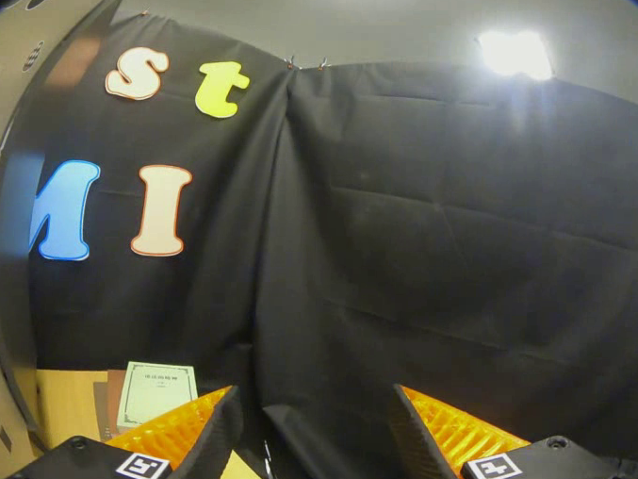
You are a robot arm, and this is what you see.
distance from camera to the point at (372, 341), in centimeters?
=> Approx. 73.9 centimeters.
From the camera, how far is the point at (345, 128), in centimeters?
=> Approx. 88.3 centimeters.
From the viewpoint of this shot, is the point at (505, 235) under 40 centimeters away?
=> No.
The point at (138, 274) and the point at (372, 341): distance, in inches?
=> Approx. 27.8 inches.
